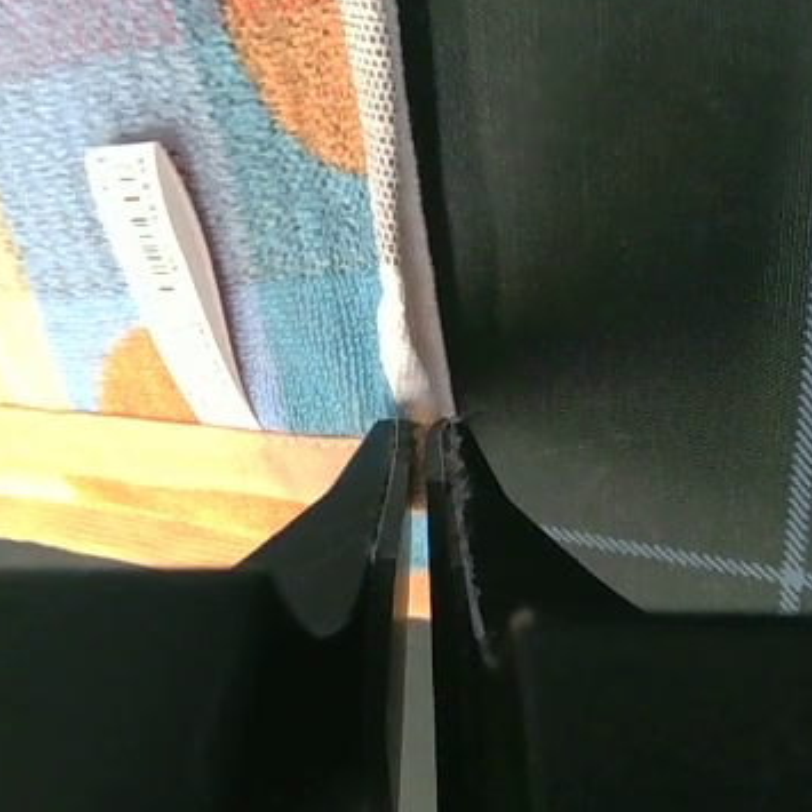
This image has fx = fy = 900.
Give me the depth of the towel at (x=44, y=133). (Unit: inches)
6.2 in.

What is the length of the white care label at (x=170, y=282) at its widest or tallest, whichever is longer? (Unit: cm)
5.4 cm.

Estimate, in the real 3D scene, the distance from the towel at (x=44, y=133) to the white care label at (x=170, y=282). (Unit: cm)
3.5 cm.

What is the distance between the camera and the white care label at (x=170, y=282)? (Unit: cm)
15.6 cm.

